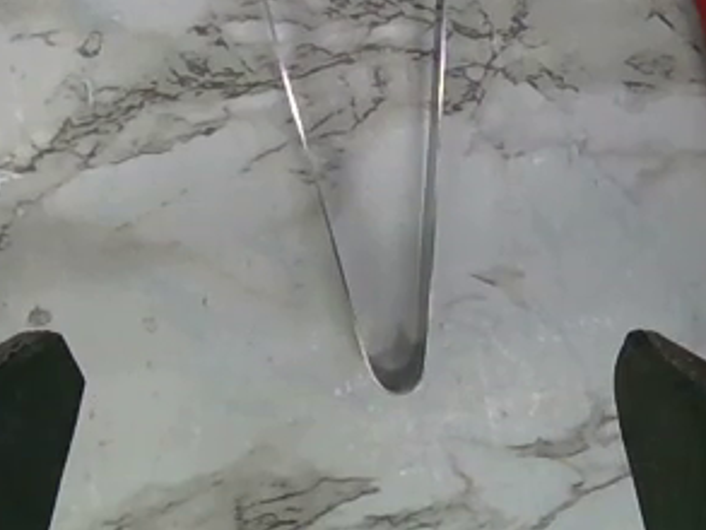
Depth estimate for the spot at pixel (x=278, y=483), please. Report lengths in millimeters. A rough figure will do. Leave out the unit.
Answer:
263
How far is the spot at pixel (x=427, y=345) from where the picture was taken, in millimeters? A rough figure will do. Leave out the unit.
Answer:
262
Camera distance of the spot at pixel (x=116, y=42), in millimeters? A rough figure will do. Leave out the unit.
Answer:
246
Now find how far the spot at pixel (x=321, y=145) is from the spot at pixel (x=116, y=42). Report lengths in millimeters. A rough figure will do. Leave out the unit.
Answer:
60
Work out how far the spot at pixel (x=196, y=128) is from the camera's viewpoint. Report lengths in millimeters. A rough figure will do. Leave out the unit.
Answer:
250
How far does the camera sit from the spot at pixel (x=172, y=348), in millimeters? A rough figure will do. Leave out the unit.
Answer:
256
